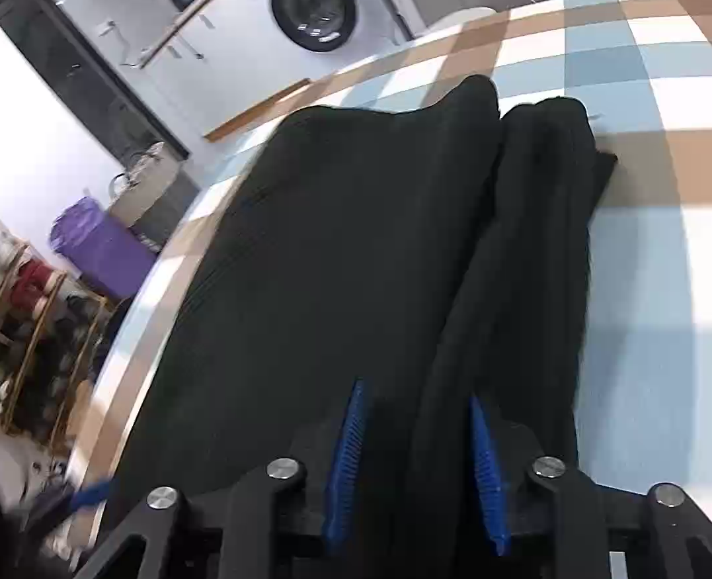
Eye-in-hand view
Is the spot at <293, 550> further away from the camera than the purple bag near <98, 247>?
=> no
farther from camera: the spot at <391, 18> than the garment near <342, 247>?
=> yes
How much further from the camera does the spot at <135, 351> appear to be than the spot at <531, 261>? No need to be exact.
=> 0.25 metres
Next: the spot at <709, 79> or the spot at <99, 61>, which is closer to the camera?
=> the spot at <709, 79>
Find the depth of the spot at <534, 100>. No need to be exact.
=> 0.26 metres
